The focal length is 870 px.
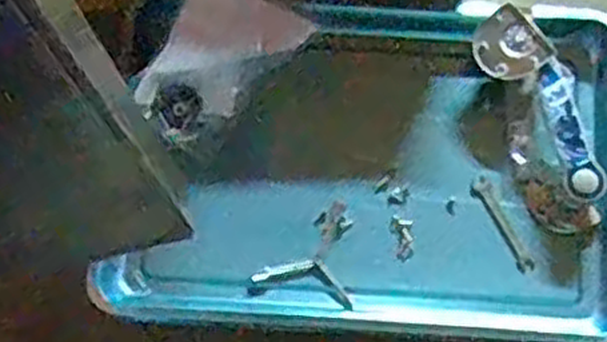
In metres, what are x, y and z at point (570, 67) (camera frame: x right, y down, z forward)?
(0.301, -0.117, 0.967)

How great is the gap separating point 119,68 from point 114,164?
4.26 inches

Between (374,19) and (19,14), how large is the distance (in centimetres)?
40.1

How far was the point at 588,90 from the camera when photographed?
97.6cm

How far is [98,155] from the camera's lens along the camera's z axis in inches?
38.32

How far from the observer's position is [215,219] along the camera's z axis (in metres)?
0.981

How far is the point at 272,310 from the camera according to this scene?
93.7cm

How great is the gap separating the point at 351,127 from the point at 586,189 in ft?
0.895

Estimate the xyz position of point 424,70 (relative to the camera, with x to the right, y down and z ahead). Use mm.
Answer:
(144, -120, 1026)

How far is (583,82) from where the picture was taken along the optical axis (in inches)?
38.61

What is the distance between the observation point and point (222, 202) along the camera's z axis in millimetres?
988

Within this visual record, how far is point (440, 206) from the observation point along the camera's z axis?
97.9cm

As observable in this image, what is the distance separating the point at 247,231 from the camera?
3.212ft

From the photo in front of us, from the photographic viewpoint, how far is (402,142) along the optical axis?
1.006 m

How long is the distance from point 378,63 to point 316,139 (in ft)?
0.392

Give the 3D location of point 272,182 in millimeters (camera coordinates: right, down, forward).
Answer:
(-35, 13, 1002)

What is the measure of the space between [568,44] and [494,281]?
28.6 cm

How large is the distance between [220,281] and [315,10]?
0.340 m
